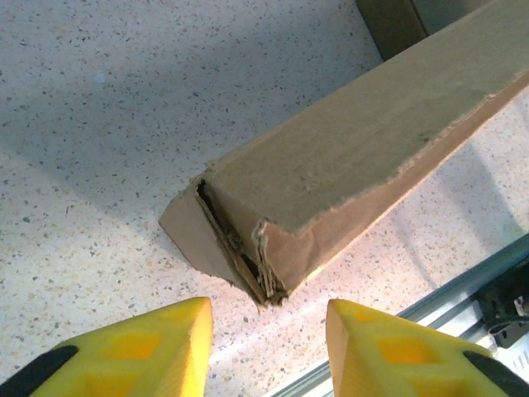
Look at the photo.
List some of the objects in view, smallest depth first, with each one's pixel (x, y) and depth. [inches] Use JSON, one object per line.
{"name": "brown cardboard box", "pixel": [264, 217], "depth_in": 3.2}
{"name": "brown cardboard box", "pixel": [395, 26], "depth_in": 12.9}

